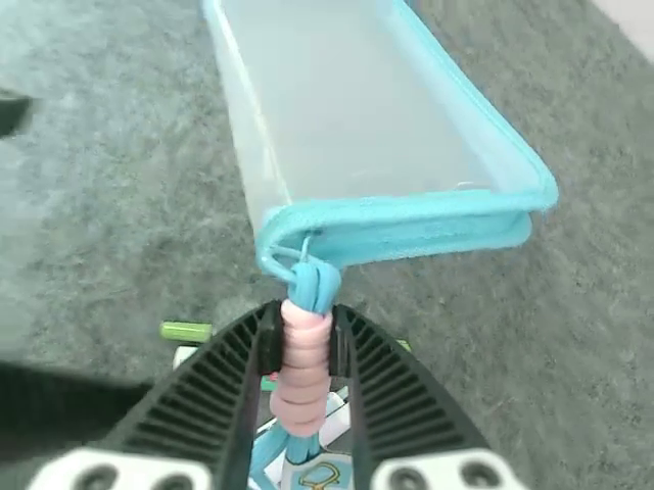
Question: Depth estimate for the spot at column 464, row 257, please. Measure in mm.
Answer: Depth: 301 millimetres.

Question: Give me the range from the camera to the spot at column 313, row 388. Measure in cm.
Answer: It's about 13.2 centimetres away.

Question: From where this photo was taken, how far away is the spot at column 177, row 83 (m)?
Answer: Looks like 0.297 metres.

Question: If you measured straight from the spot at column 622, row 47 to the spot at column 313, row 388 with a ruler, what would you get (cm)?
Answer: 37.2 centimetres or so.

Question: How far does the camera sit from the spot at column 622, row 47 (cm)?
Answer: Maybe 35.3 centimetres.

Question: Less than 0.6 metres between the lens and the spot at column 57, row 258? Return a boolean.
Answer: True

